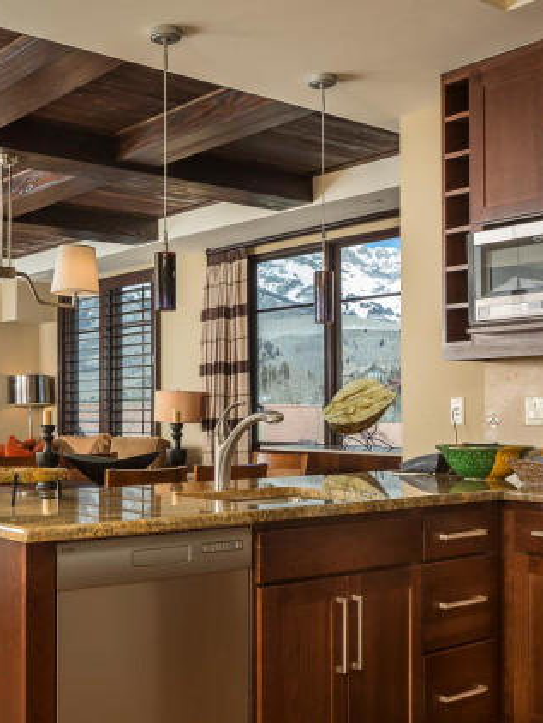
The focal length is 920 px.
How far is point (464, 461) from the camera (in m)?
3.555
